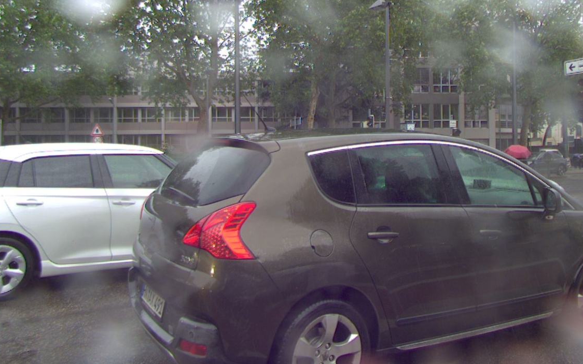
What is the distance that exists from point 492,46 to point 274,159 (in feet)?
172

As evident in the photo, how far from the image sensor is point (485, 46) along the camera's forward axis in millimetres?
43917

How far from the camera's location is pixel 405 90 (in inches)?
1962

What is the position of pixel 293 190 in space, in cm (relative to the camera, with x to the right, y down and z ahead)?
(1, 5, 288)

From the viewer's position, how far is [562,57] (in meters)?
16.5

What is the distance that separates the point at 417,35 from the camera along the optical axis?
4251cm

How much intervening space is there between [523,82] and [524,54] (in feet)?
24.0

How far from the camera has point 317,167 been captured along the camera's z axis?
9.71ft

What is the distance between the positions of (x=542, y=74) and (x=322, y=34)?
20.9 metres

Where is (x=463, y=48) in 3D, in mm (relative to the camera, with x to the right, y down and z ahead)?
(15911, -11826, 46199)

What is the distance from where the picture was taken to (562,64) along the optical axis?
648 inches

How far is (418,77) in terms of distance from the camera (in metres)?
59.3

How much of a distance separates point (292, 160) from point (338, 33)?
28482 millimetres

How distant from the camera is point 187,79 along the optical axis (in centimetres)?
3525

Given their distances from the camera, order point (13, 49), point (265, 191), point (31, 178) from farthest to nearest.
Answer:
point (13, 49)
point (31, 178)
point (265, 191)

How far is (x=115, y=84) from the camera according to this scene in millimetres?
37916

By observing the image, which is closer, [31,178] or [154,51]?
[31,178]

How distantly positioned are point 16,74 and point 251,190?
4878 cm

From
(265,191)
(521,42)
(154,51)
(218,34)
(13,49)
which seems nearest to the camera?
(265,191)

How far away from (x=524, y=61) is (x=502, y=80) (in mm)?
5363

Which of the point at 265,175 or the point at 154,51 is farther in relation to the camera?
the point at 154,51

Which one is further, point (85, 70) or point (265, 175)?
point (85, 70)

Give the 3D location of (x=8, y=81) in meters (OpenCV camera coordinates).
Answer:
(-24.42, -8.40, 43.75)
